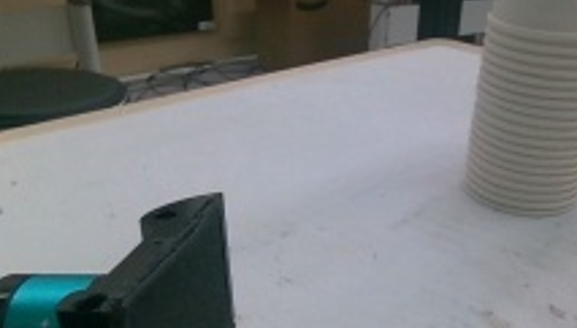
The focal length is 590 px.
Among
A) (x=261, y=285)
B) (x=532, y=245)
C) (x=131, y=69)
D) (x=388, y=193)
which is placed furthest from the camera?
(x=131, y=69)

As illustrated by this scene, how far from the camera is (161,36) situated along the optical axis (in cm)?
289.9

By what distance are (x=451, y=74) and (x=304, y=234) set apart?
34.4 centimetres

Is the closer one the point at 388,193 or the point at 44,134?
the point at 388,193

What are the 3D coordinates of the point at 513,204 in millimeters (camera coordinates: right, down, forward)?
(128, 22, 319)

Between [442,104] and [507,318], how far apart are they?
0.293m

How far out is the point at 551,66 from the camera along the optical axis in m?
0.287

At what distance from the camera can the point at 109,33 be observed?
2767mm

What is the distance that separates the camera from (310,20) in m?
2.725

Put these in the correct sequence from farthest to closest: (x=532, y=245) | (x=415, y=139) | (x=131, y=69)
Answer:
(x=131, y=69) > (x=415, y=139) > (x=532, y=245)

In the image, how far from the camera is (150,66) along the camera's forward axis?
9.522 feet

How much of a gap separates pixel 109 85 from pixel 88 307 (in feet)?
4.025

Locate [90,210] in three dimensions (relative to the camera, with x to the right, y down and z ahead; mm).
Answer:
(-103, 26, 335)

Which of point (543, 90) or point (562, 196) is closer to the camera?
point (543, 90)

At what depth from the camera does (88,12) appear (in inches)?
79.01

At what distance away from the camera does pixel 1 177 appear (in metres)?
0.373

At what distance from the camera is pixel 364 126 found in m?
0.451

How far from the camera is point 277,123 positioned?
18.00 inches

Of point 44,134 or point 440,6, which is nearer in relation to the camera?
point 44,134

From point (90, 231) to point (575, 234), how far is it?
255 mm

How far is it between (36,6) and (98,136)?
6.289 feet

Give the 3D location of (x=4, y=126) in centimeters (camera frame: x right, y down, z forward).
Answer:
(-47.1, -5.9, 109.5)

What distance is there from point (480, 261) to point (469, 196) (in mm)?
71
